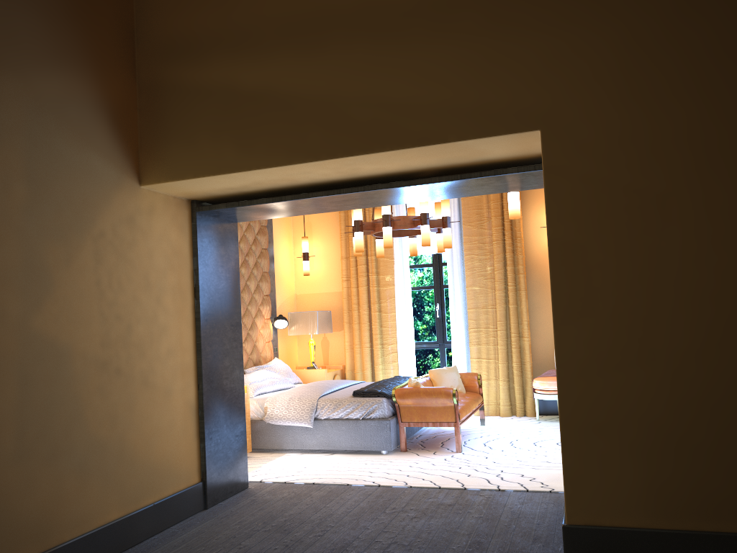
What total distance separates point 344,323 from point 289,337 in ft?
2.66

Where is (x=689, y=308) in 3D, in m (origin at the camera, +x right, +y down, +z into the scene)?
(1.53, 0.09, 3.05)

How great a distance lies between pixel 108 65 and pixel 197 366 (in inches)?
81.1

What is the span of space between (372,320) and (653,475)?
5.51 m

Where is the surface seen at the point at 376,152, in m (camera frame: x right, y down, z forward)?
(0.05, -0.77, 3.58)

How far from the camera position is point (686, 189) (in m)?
3.07

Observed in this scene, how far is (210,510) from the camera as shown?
446cm

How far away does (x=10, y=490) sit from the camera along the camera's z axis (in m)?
3.04

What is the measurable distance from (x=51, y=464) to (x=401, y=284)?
5.56 metres

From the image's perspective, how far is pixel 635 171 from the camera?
3.14 m

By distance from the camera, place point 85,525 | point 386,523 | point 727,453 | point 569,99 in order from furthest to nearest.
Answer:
point 386,523, point 85,525, point 569,99, point 727,453

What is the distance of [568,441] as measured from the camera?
10.5 ft

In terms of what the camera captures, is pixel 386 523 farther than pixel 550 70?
Yes

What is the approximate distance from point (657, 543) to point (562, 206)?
1695mm

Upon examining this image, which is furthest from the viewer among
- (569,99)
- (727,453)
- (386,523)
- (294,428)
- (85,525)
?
(294,428)

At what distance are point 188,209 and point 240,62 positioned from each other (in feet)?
3.89

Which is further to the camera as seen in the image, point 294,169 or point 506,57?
point 294,169

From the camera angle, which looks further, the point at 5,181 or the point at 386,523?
the point at 386,523

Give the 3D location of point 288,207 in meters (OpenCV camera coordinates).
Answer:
(-0.58, -0.59, 4.61)

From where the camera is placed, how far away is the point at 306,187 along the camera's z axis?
4381mm

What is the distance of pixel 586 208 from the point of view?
3.21 metres

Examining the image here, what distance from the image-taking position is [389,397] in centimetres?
608

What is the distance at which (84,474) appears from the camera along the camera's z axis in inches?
137
